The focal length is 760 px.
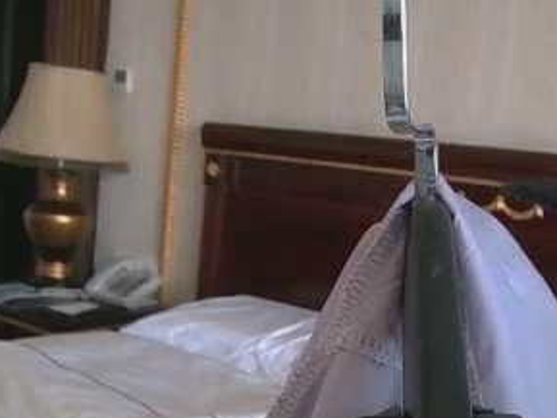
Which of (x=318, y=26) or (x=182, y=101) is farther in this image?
(x=182, y=101)

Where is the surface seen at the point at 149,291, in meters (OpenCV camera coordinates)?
(-0.412, 0.273, 2.551)

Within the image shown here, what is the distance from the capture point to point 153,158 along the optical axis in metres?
2.79

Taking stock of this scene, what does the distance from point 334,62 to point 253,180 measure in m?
0.44

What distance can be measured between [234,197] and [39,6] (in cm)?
180.1

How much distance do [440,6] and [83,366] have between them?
1.31 m

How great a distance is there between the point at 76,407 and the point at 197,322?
0.70 m

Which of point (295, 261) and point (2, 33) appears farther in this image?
point (2, 33)

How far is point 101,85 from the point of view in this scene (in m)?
2.66

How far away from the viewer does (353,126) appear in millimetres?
2257

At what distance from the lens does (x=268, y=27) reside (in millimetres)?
2456

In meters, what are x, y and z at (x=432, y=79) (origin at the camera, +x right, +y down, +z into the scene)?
(0.430, -0.358, 2.095)

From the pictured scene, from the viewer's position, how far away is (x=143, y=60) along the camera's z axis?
2812 mm

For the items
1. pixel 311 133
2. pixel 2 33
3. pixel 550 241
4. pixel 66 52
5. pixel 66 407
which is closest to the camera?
pixel 66 407

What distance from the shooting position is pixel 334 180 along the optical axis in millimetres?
2238

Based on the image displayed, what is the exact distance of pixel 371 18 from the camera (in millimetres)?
2242

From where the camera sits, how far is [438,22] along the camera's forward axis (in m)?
2.08

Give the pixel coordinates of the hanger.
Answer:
[428,305]
